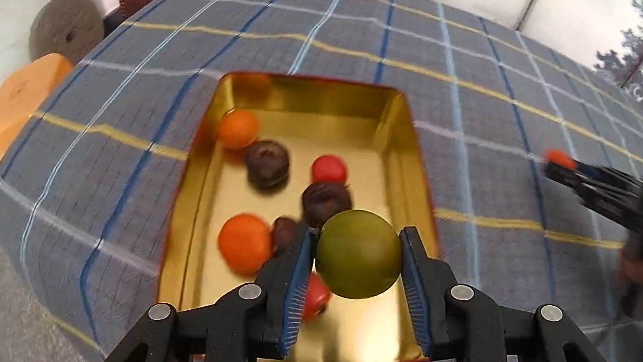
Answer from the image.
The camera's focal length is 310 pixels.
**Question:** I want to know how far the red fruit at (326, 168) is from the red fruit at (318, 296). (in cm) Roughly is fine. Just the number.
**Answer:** 10

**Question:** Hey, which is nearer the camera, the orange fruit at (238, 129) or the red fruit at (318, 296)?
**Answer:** red fruit

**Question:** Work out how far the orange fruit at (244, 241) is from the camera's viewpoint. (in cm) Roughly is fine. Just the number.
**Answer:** 19

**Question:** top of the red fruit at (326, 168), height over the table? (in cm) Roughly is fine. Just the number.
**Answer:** 3

